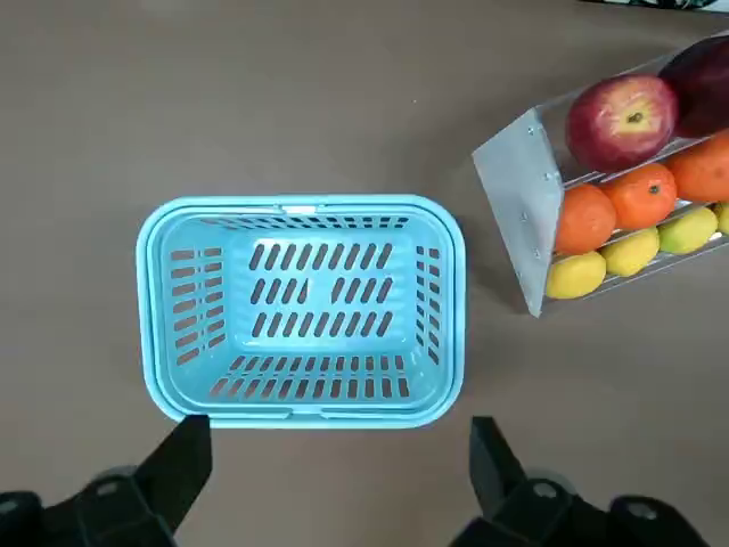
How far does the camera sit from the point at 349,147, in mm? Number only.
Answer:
592
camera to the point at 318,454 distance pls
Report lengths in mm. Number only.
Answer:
639
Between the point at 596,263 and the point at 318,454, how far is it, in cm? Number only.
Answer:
46
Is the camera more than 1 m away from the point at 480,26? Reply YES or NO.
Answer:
NO
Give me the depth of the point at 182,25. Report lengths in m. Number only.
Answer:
0.58
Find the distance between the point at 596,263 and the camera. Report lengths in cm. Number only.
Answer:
55
